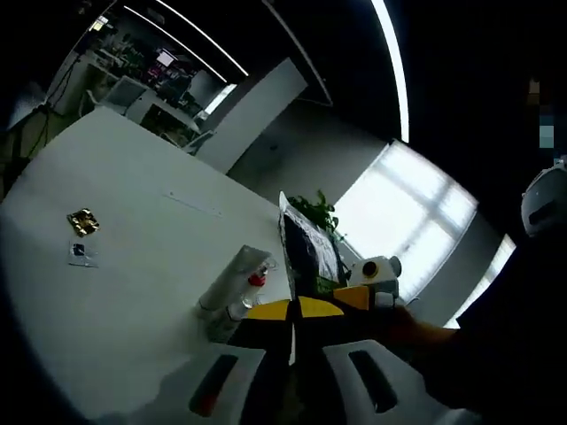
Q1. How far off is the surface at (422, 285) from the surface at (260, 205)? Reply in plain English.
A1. Approximately 2.23 meters.

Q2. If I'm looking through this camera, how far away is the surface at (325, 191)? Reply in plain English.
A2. The camera is 2.88 meters from the surface at (325, 191).

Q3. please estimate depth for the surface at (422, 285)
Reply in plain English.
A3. Depth: 1.82 meters.

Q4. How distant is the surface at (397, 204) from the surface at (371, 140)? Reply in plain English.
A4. About 1.18 meters.

